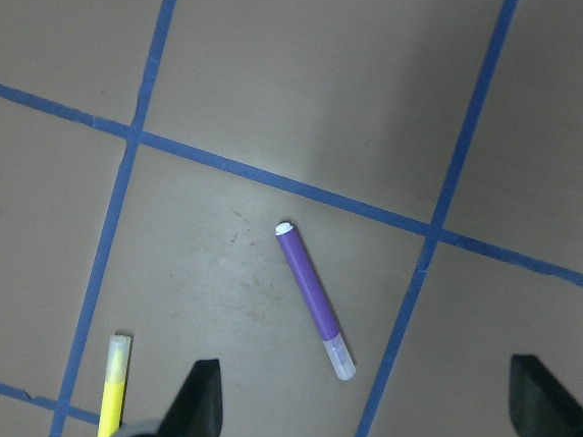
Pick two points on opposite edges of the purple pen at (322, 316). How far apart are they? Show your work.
True size: about 13.8 cm
Edge pixels: (282, 223), (350, 378)
Size in pixels = sqrt((350 - 282)^2 + (378 - 223)^2) = 169 px
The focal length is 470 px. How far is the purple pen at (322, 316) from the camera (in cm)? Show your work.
Distance = focal length * true size / size in pixels = 470 * 13.8 / 169 = 38.4 cm
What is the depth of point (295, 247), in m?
0.361
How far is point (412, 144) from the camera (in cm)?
36.1
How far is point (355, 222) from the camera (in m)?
0.369
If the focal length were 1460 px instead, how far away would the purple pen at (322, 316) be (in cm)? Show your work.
Distance = focal length * true size / size in pixels = 1460 * 13.8 / 169 = 119.2 cm
